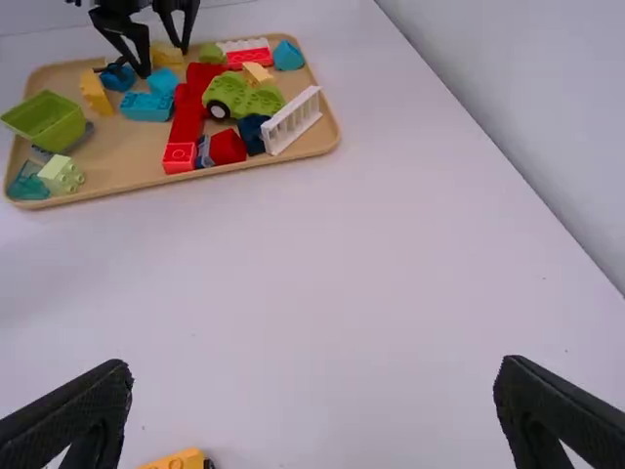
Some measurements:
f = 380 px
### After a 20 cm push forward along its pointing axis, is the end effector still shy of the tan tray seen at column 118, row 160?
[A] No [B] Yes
B

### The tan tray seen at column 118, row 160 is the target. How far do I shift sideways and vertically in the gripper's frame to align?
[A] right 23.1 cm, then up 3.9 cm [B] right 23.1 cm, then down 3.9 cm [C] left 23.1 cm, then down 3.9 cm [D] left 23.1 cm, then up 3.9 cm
C

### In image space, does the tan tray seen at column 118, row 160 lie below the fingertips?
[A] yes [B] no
B

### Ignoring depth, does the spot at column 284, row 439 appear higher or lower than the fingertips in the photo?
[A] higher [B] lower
B

